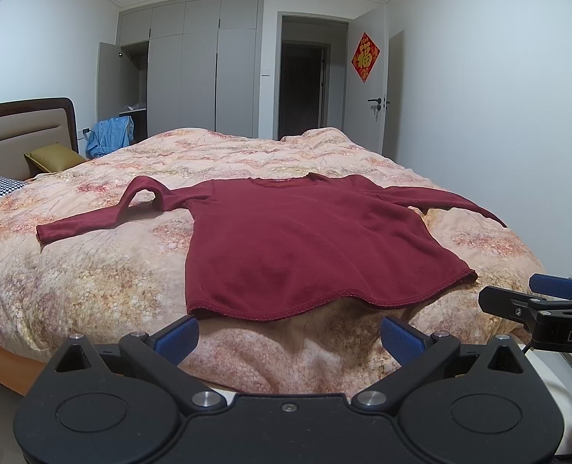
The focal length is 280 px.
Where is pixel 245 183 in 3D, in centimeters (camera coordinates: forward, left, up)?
(69.6, 10.0, 12.1)

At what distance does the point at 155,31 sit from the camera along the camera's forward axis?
94.03 inches

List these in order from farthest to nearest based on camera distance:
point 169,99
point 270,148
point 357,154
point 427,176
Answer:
point 169,99
point 427,176
point 270,148
point 357,154

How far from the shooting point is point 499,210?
1402 millimetres

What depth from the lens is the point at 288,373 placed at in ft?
0.844

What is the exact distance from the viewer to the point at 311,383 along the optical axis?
0.850 feet

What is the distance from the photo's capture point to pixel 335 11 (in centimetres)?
248.3

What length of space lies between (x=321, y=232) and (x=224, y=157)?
83.9 centimetres

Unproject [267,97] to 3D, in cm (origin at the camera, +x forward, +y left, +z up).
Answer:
(287.4, 20.6, 149.7)

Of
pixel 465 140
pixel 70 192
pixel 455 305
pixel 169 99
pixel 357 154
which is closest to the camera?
pixel 455 305

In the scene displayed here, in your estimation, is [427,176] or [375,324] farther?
[427,176]

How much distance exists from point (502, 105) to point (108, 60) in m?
3.743

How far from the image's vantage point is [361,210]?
0.508 meters

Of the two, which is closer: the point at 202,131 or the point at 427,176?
the point at 202,131

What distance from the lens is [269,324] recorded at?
0.934 ft

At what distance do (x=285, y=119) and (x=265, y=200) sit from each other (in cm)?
422.5

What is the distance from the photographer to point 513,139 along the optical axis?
46.79 inches

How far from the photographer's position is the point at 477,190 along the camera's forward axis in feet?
5.263

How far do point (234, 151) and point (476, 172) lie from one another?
1.592 m

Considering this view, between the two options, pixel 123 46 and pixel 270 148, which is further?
pixel 123 46

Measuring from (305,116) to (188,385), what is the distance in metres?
4.859

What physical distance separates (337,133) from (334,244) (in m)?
1.354

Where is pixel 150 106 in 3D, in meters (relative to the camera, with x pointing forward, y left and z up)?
(2.736, 1.549, 1.463)
